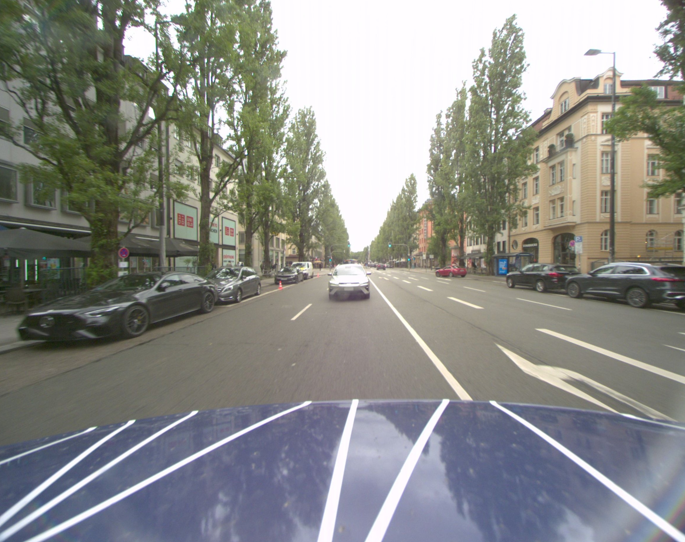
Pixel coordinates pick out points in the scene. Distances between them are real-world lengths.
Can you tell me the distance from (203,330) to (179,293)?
1451 mm

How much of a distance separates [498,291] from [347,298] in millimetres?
9839

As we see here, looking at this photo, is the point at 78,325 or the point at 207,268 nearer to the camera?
the point at 78,325

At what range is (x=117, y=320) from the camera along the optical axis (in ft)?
19.1

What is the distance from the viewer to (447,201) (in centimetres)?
4424

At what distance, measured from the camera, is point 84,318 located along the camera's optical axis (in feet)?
18.1

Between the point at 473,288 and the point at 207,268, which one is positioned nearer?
the point at 473,288

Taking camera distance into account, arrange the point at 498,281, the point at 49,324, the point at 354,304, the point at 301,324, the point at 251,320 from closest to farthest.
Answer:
the point at 49,324, the point at 301,324, the point at 251,320, the point at 354,304, the point at 498,281

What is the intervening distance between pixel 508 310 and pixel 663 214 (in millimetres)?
33343

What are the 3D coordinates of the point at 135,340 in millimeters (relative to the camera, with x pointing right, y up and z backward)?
(-4571, -1538, -6233)

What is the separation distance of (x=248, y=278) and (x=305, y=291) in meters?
4.41

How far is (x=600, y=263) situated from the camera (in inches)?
1009

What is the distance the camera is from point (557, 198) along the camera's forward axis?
28.8 meters

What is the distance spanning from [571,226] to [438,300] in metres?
27.0

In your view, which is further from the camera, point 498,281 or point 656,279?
point 498,281

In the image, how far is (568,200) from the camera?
27.3 meters

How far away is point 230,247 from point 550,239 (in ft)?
135

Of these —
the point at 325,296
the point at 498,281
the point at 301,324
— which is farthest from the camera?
the point at 498,281

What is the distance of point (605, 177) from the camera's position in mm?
25314

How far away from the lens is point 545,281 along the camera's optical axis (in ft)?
45.6

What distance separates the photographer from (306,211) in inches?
1787

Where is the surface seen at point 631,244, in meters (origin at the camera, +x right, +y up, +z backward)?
(30.23, 2.72, -26.30)

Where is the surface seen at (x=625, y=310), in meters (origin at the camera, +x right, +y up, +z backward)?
(9.99, -1.39, -8.95)
